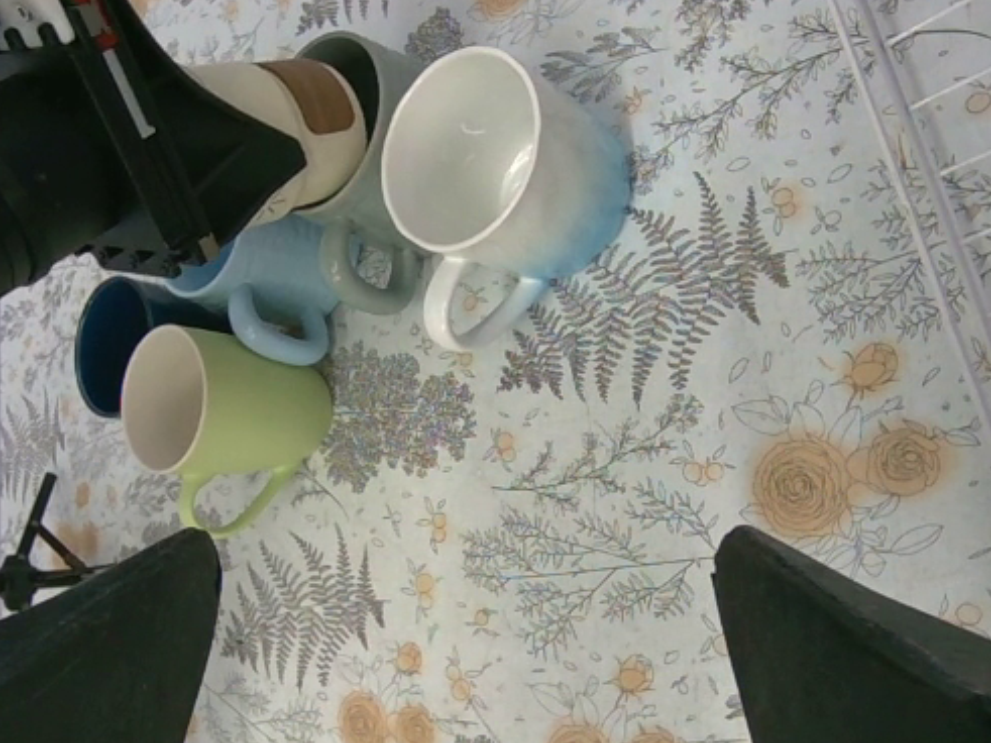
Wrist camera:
Input: If the green mug were moved to the opposite side of the gripper, would it then be to the left of the gripper from the camera's view?
Output: No
Input: To crop the white-and-blue cup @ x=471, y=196 out of this picture while leaving the green mug in, which edge, right or left, should the crop come from?
Output: Right
